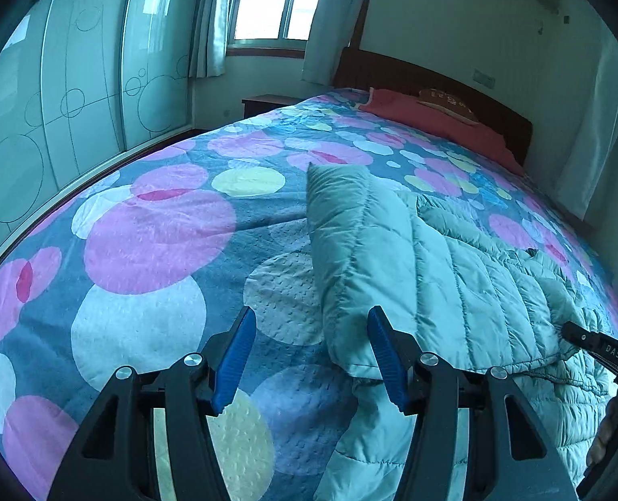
In camera coordinates, the bedspread seen at 159,232 has a depth of 21.6 cm.
The camera sees the spot at 418,211 at a depth of 29.5 cm.
As far as I can tell, the nightstand seen at 268,101 is 136.1 cm from the camera.
Going straight from the bedspread seen at 159,232 to the spot at 148,267 covers 4.7 cm.
Between the nightstand seen at 268,101 and the spot at 396,355, the distance is 164.1 cm.
Along the camera's viewing axis, the spot at 397,122 is 104.9 cm out.
